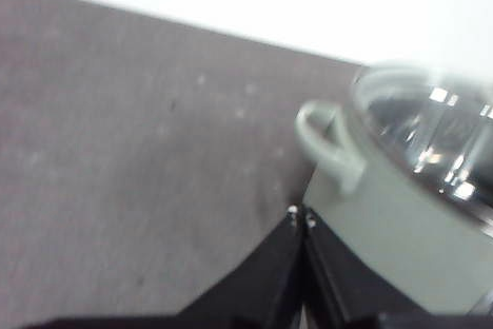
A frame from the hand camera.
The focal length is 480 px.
- From the wrist cam's point of view, where is the pot at pixel (420,232) relative to the gripper's aim, horizontally and vertically? Use centimetres. Roughly is fine. Return JSON. Use signs: + is right and up.
- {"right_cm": 7, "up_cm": -8}
- Would the hand remain short of the pot at pixel (420,232) following a 30 centimetres forward move along its axis? Return JSON.
- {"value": false}
